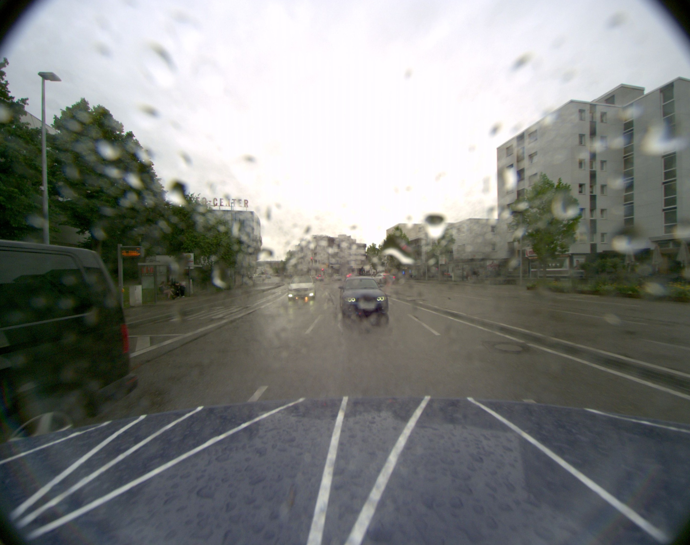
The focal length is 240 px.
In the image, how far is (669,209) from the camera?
24761mm

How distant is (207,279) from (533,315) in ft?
85.9

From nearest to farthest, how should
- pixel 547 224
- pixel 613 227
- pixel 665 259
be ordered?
pixel 547 224 < pixel 665 259 < pixel 613 227

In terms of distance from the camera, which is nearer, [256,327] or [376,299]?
[256,327]

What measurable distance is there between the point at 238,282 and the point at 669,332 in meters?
43.8

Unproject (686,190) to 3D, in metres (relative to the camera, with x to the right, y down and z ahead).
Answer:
(33.54, -8.34, 23.91)

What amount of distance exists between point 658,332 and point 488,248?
34.4 m

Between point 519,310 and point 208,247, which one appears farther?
point 208,247

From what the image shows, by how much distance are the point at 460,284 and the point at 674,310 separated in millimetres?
16083

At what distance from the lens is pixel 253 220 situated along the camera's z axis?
38.7 metres

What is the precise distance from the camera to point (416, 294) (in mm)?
16924

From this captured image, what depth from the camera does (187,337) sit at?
282 inches

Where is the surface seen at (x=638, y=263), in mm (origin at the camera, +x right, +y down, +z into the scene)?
(27056, -1083, 22429)

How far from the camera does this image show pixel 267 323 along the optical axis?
8.62m

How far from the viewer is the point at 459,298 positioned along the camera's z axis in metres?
13.4

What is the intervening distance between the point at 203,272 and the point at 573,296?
97.4 ft

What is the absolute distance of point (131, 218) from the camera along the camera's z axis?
68.8ft

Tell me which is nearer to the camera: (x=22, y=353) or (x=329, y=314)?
(x=22, y=353)

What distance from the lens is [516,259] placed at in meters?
33.1

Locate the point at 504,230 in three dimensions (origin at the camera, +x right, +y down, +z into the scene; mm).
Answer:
(23505, -6567, 36021)

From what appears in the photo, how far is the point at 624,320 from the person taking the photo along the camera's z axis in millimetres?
7003

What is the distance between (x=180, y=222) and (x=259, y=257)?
71.4 ft

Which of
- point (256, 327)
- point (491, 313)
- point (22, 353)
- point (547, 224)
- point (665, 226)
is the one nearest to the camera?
point (22, 353)
